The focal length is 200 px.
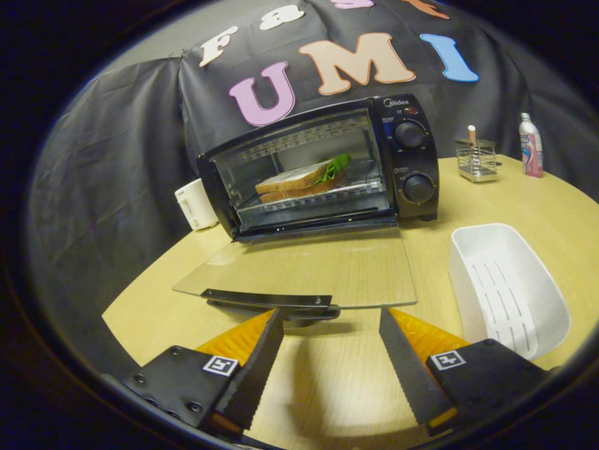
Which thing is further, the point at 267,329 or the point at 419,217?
the point at 419,217

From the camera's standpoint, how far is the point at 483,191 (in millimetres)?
264

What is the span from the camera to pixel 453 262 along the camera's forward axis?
145 mm

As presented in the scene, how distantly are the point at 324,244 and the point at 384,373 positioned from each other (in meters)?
0.209

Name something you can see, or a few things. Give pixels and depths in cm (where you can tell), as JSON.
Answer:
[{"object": "sandwich", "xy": [302, 181], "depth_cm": 29.1}, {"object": "wire holder", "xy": [476, 159]}, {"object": "bottle", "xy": [530, 145]}, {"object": "table", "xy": [571, 212]}, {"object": "white slotted tray", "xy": [507, 287]}, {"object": "black toaster oven", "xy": [327, 165]}]

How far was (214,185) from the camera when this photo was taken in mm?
313

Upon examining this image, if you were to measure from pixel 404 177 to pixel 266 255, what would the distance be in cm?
23.2

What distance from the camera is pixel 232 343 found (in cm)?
9.1

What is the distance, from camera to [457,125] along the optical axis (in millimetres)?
468

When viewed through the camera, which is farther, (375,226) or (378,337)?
(375,226)

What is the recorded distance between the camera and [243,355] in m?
0.079

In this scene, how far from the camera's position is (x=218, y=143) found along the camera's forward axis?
860mm

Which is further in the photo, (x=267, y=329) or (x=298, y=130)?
(x=298, y=130)

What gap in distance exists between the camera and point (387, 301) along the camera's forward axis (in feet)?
0.512

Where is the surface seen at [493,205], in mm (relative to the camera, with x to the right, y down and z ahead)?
(306, -41, 216)

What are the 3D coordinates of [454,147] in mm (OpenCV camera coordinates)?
(531, -329, 520)

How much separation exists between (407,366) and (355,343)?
7.5 cm

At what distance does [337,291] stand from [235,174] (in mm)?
279
